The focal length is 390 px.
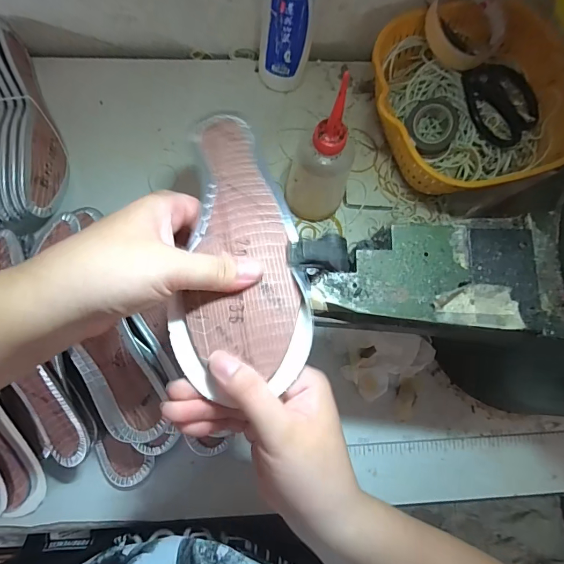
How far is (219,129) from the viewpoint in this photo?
1.071 ft

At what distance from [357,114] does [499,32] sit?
15.6 centimetres

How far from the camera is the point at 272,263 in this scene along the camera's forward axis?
251 mm

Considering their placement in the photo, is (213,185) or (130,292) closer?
(130,292)

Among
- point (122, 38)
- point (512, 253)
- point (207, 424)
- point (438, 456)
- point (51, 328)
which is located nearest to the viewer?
point (51, 328)

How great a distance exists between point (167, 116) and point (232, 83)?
0.089 m

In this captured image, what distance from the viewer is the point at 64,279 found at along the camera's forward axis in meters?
0.184

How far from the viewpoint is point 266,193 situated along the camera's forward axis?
0.910 feet

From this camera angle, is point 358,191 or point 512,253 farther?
point 358,191

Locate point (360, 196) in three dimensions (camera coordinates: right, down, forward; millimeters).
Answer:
(91, -98, 478)

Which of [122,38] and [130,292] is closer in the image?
[130,292]

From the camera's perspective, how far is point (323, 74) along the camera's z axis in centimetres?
51.0

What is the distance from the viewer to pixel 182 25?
47.1 centimetres

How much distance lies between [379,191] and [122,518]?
0.455 metres

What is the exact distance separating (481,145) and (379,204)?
11.7 cm

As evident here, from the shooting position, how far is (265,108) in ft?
1.622

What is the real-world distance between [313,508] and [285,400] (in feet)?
0.208

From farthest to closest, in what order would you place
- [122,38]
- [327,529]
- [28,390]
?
1. [122,38]
2. [28,390]
3. [327,529]

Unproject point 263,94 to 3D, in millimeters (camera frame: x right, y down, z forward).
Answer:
(-24, -222, 495)

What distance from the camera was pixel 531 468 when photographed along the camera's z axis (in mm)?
426

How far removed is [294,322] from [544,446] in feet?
1.231

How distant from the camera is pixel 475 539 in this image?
3.591ft

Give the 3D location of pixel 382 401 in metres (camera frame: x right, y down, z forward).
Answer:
(0.108, 0.131, 0.421)
